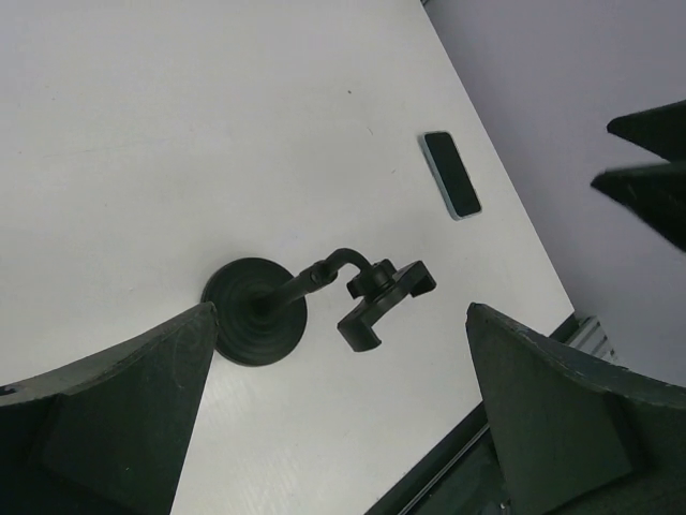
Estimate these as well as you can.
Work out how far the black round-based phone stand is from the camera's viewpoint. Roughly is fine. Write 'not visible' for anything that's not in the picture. 424 millimeters.
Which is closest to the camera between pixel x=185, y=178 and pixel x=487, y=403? Pixel x=487, y=403.
